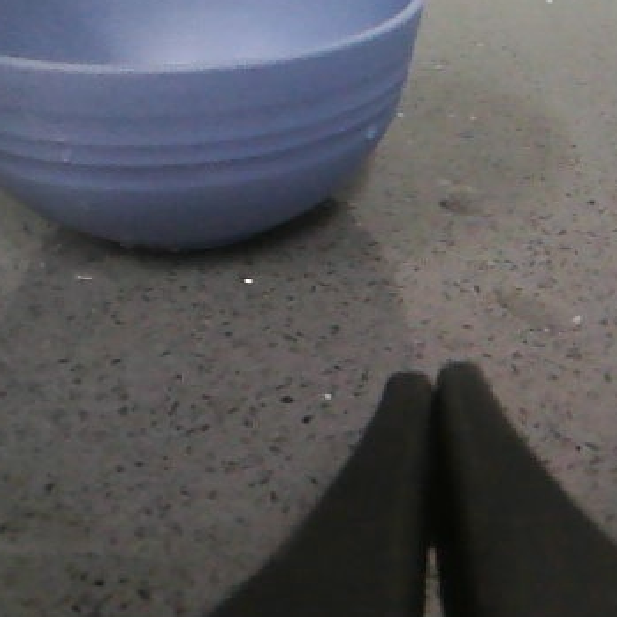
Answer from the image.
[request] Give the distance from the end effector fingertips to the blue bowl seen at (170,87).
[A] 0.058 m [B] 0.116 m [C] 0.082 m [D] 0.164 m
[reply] [B] 0.116 m
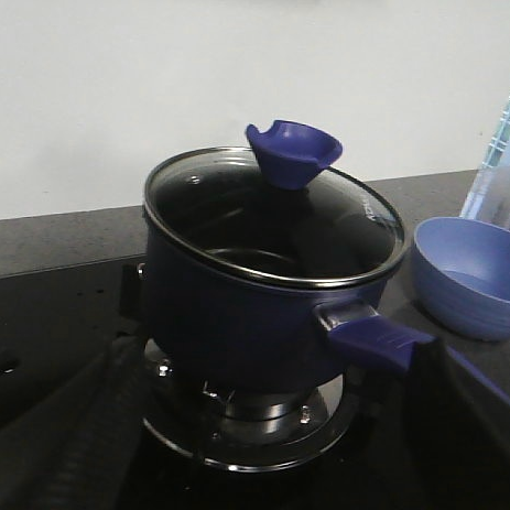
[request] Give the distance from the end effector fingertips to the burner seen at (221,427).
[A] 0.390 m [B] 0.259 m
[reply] [B] 0.259 m
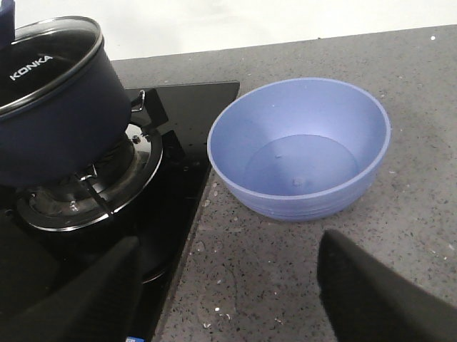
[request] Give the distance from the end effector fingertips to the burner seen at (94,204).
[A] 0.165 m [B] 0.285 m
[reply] [B] 0.285 m
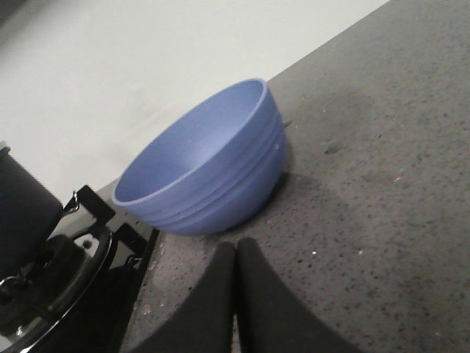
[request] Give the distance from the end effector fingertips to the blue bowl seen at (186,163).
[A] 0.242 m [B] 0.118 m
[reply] [A] 0.242 m
